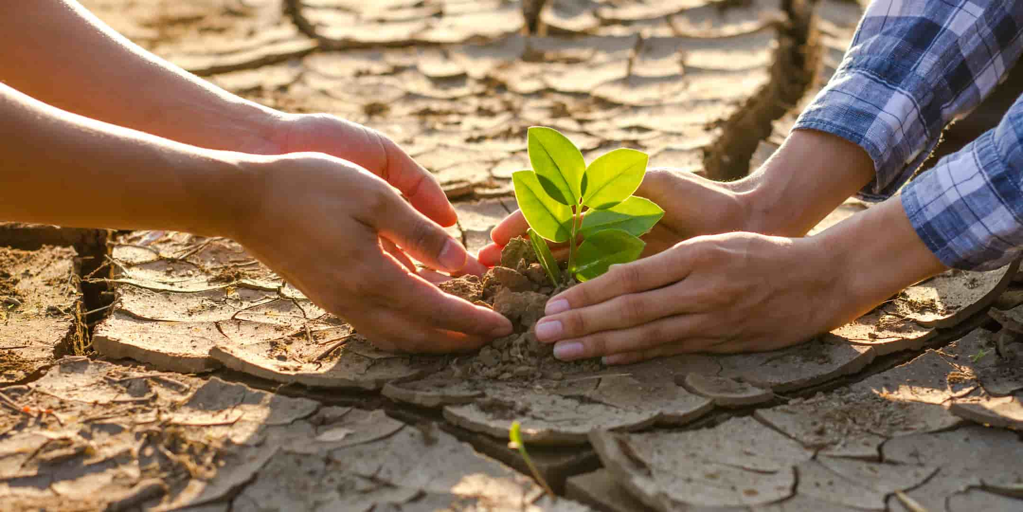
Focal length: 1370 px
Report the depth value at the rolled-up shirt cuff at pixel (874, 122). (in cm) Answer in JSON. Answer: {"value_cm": 87.4}
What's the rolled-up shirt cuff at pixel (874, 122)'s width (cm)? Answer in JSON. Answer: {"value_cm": 8.2}
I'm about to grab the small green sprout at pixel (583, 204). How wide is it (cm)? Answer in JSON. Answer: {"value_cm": 8.4}
